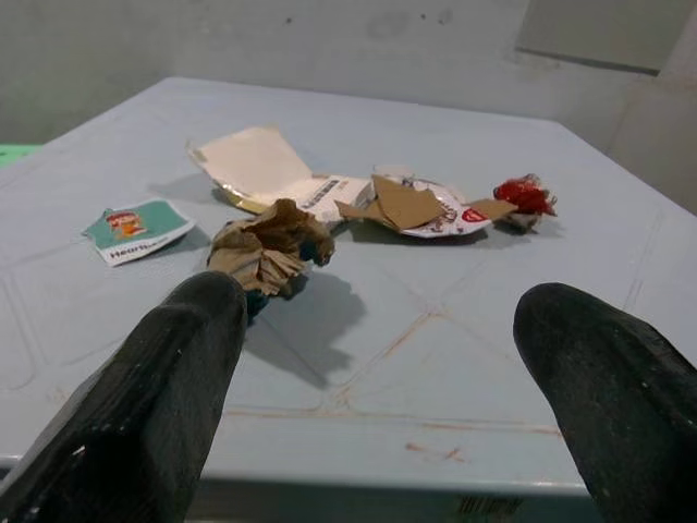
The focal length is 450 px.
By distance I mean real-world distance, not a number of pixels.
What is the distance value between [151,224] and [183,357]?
1.030 feet

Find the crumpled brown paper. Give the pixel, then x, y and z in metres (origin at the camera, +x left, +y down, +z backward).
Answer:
[268, 247], at (0.046, -0.009, -0.241)

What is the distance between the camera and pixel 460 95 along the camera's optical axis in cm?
87.5

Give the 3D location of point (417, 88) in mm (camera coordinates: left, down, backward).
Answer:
(-130, -350, -872)

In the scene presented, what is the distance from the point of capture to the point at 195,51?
0.857 m

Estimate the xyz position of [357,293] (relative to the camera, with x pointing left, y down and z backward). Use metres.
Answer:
(-0.004, 0.020, -0.310)

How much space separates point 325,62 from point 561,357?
2.887ft

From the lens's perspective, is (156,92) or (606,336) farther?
(156,92)

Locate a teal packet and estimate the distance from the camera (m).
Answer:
(136, 230), 0.336 m

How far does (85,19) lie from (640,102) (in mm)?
1101

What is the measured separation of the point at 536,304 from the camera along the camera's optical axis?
0.316 feet

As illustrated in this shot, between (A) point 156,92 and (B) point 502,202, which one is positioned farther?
(A) point 156,92

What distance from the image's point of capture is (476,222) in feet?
1.284

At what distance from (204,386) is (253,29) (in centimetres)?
91.6

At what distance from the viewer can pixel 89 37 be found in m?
0.848

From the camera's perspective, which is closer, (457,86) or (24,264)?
(24,264)

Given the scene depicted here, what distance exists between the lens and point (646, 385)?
0.214 feet

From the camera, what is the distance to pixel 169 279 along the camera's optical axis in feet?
0.970

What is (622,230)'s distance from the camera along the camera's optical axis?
18.31 inches
